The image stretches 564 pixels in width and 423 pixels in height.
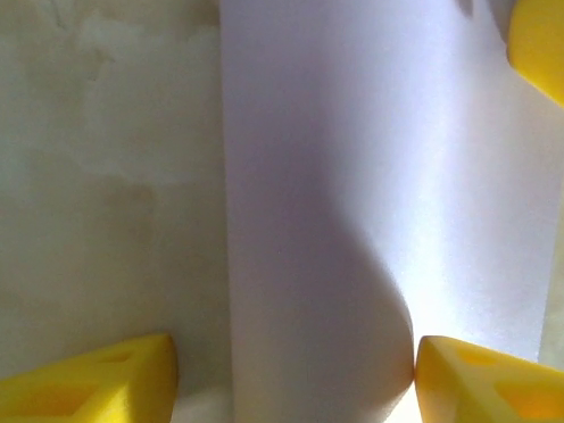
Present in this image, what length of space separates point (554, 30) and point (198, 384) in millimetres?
102

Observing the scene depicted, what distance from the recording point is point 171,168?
3.45 inches

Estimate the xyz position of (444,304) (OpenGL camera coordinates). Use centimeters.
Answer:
(4.0, -2.3, -10.9)

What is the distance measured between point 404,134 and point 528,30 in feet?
0.103

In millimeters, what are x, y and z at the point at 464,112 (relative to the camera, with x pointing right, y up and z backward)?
(41, 22, -99)

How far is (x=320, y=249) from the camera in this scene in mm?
95

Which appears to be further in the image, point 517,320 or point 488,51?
point 517,320

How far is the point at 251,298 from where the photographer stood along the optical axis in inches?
3.79

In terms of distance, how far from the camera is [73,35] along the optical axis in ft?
0.254

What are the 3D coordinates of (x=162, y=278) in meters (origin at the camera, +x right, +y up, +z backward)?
(-0.024, -0.014, -0.092)

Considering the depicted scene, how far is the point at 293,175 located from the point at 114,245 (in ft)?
0.124

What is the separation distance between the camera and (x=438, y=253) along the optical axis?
105 mm

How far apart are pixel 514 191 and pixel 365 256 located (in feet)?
0.144

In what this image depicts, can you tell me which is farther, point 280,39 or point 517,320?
point 517,320

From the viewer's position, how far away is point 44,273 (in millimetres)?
86

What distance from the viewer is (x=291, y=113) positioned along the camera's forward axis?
8.8cm

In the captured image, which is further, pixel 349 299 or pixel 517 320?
pixel 517 320

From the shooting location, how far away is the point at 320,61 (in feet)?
0.284

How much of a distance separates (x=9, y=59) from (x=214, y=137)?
0.037 m

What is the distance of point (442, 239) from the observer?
0.105m
